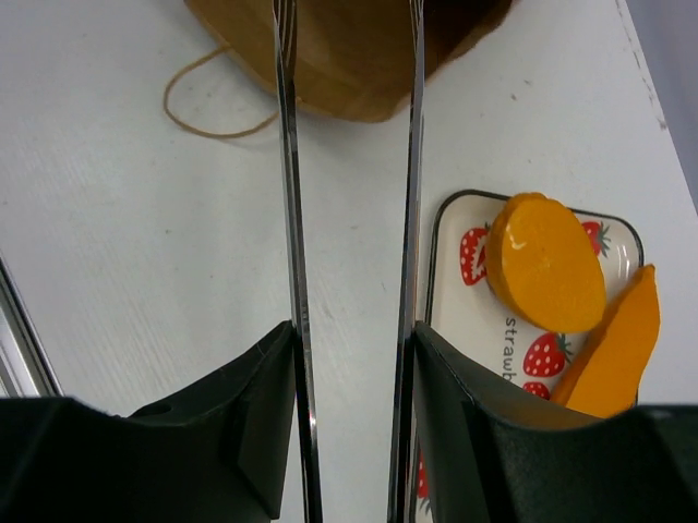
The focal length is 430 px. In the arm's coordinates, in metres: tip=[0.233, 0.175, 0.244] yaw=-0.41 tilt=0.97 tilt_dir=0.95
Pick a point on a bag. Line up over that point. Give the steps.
Bag: pixel (354, 60)
Spot straight below the gripper: (275, 303)
Offset right in the image ≈ 0.060 m
Offset up in the image ≈ 0.211 m
Image right, in the arm's axes = (cos(yaw), sin(yaw)) = (cos(-0.41), sin(-0.41)) = (0.917, -0.399)
Image up, in the arm's axes = (-sin(yaw), cos(yaw)) = (0.399, 0.917)
Move = offset right × image right + offset up × image up = 0.060 × (0.917, -0.399) + 0.211 × (0.399, 0.917) = (0.139, 0.170) m
Goal = tip + move = (0.233, 0.175) + (0.139, 0.170) = (0.372, 0.345) m
Length of the move = √(0.139² + 0.170²) = 0.220 m
Already lined up (within 0.02 m)? 0.220 ≥ 0.02, so no
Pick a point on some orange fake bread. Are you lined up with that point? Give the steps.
Orange fake bread: pixel (543, 269)
Spot straight below the gripper: (275, 303)
Offset right in the image ≈ 0.228 m
Offset up in the image ≈ 0.032 m
Image right, in the arm's axes = (cos(yaw), sin(yaw)) = (cos(-0.41), sin(-0.41)) = (0.917, -0.399)
Image up, in the arm's axes = (-sin(yaw), cos(yaw)) = (0.399, 0.917)
Move = offset right × image right + offset up × image up = 0.228 × (0.917, -0.399) + 0.032 × (0.399, 0.917) = (0.222, -0.062) m
Goal = tip + move = (0.233, 0.175) + (0.222, -0.062) = (0.455, 0.113) m
Length of the move = √(0.222² + (-0.062)²) = 0.230 m
Lined up (within 0.02 m)? 0.230 ≥ 0.02, so no
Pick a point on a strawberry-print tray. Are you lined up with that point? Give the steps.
Strawberry-print tray: pixel (529, 356)
Spot straight below the gripper: (275, 303)
Offset right in the image ≈ 0.261 m
Offset up in the image ≈ -0.056 m
Image right, in the arm's axes = (cos(yaw), sin(yaw)) = (cos(-0.41), sin(-0.41)) = (0.917, -0.399)
Image up, in the arm's axes = (-sin(yaw), cos(yaw)) = (0.399, 0.917)
Move = offset right × image right + offset up × image up = 0.261 × (0.917, -0.399) + (-0.056) × (0.399, 0.917) = (0.217, -0.155) m
Goal = tip + move = (0.233, 0.175) + (0.217, -0.155) = (0.450, 0.020) m
Length of the move = √(0.217² + (-0.155)²) = 0.267 m
Lined up (within 0.02 m)? 0.267 ≥ 0.02, so no
